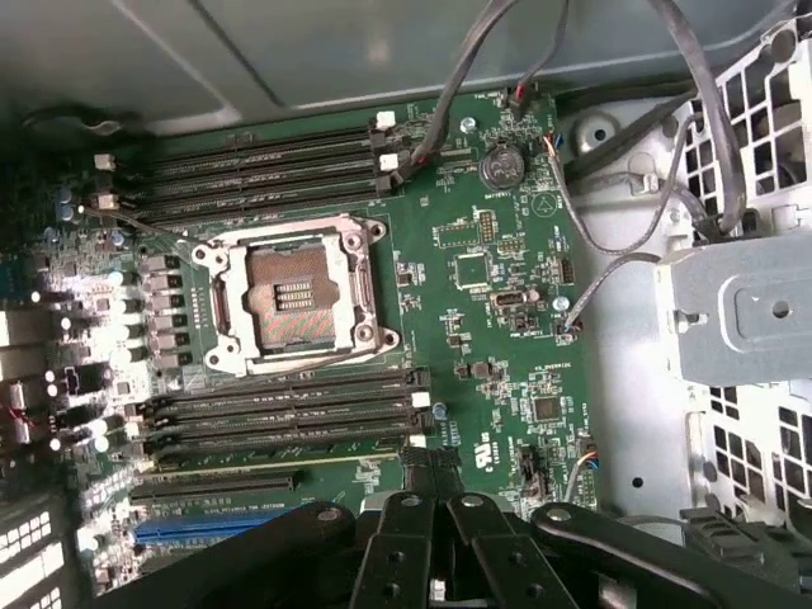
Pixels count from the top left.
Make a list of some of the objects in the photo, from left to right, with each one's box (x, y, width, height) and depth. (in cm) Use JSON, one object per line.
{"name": "green motherboard", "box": [42, 91, 551, 442], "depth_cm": 25.4}
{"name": "black RAM slot", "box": [129, 469, 170, 36], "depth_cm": 25.6}
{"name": "blue expansion slot", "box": [134, 510, 151, 34], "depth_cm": 26.1}
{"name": "black RAM slot", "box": [136, 128, 233, 45], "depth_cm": 25.0}
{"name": "black RAM slot", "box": [140, 151, 233, 41], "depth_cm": 25.7}
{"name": "black RAM slot", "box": [140, 164, 234, 45], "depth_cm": 25.6}
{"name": "black RAM slot", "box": [140, 184, 238, 43], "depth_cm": 25.7}
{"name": "black RAM slot", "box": [142, 368, 288, 44], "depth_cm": 24.4}
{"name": "black RAM slot", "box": [146, 390, 264, 38], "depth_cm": 26.0}
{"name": "black RAM slot", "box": [150, 402, 264, 43], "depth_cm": 25.8}
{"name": "black RAM slot", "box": [154, 416, 271, 43], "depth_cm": 24.5}
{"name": "silver CPU socket", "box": [193, 214, 207, 163], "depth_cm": 25.9}
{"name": "grey cable", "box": [410, 0, 109, 165], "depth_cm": 20.0}
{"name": "grey cable", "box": [516, 0, 54, 90], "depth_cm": 20.1}
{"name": "grey cable", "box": [549, 114, 151, 141], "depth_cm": 22.3}
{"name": "grey cable", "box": [565, 252, 96, 75], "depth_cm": 19.1}
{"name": "grey cable", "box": [570, 171, 137, 50], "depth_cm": 26.3}
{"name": "grey cable", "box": [617, 515, 69, 13], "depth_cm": 26.3}
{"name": "grey cable", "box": [648, 0, 99, 233], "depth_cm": 16.9}

